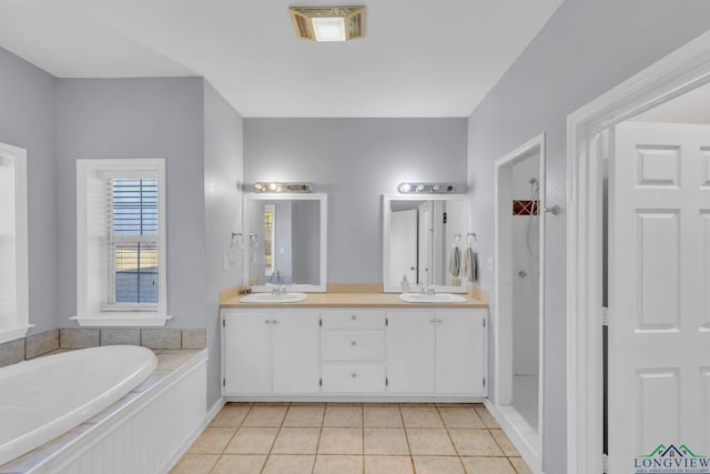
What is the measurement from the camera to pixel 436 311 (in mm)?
3205

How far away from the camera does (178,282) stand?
2842mm

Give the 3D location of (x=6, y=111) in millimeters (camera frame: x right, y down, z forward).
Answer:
(-2151, -773, 2383)

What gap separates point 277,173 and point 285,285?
1102 mm

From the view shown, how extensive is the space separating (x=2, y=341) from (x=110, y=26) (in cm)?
198

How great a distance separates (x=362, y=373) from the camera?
10.6 ft

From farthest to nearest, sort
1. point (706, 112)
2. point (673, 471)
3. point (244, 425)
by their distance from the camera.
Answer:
point (244, 425), point (706, 112), point (673, 471)

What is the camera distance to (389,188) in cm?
378

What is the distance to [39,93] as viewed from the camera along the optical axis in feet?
8.78

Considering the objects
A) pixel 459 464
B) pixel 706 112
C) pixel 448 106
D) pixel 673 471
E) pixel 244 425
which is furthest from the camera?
pixel 448 106

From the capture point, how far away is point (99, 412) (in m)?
1.80

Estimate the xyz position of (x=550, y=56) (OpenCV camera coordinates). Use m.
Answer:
(1.05, -0.97, 2.06)

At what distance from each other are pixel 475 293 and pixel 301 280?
165 cm

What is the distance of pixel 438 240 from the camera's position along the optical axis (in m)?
3.76

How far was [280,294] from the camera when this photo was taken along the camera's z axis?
3574 millimetres

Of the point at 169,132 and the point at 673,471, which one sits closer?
the point at 673,471

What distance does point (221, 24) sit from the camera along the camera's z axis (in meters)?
2.16

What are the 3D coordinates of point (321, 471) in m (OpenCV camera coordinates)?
(-0.21, 1.42, 2.34)

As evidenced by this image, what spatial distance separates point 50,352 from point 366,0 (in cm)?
304

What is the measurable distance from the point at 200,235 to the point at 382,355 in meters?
1.73

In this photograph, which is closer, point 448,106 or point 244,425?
point 244,425

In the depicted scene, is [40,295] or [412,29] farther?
[40,295]

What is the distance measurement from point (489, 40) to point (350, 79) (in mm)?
1010
